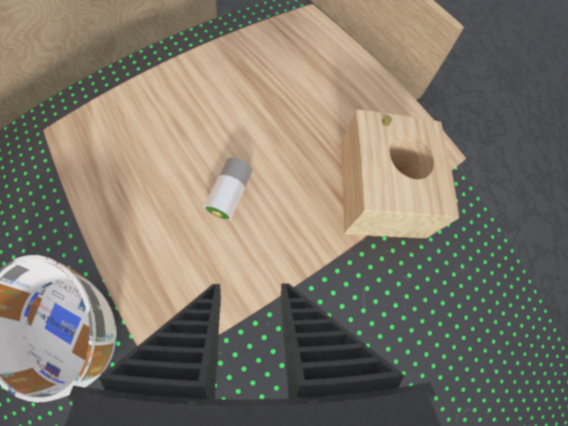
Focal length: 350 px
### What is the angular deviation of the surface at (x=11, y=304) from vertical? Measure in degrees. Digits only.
7

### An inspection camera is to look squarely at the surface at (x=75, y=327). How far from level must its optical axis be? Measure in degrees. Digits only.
90

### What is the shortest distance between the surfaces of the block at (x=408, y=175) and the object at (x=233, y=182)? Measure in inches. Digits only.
3.4

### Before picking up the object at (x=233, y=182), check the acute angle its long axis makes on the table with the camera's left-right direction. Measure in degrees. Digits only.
70

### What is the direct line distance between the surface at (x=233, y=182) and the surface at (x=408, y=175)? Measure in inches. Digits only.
6.7

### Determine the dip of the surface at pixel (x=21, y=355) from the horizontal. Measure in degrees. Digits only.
80

